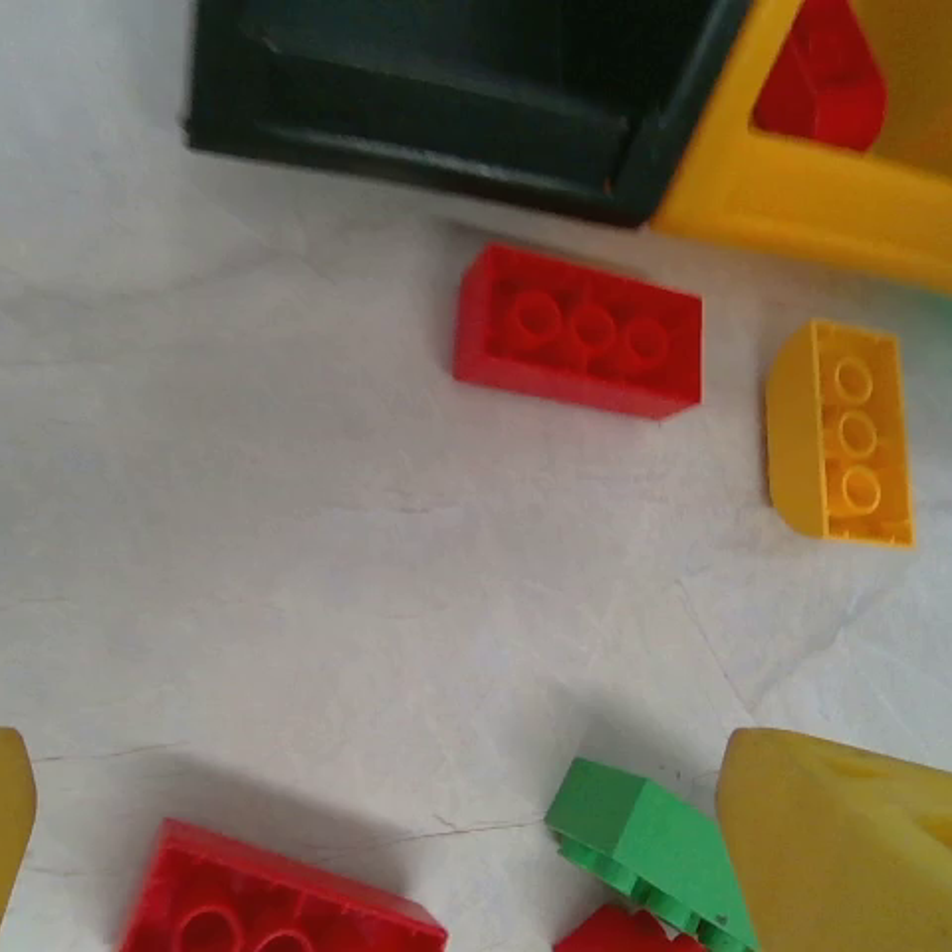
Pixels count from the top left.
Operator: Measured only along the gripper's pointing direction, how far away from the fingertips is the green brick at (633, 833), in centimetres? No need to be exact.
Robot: Approximately 5 cm.
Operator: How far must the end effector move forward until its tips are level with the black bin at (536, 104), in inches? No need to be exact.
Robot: Roughly 5 in.
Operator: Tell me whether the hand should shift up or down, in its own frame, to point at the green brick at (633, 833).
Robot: Shift down.
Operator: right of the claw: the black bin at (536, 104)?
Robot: Yep.
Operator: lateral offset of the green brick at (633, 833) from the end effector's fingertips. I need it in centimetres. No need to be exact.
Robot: Should be 6 cm to the right.
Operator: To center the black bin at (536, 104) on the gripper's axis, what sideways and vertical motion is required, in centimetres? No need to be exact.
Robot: Move 4 cm to the right and 7 cm up.
